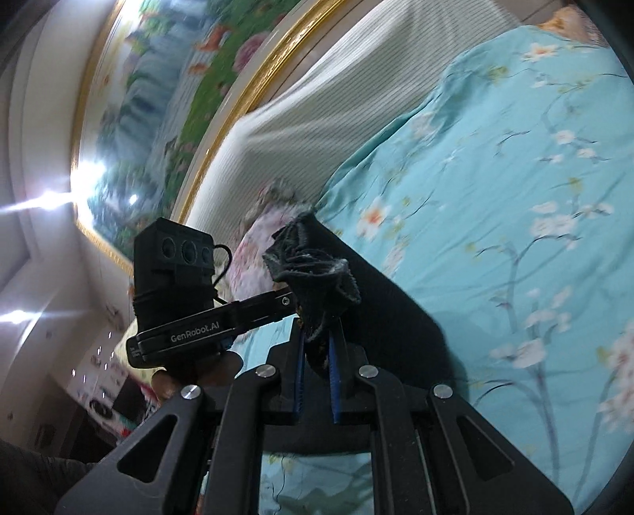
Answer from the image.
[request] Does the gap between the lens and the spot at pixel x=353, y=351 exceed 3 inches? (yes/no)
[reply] yes
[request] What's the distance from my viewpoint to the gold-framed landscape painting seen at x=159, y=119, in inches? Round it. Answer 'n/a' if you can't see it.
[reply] 29
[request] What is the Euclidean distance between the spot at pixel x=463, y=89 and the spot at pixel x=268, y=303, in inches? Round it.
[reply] 22
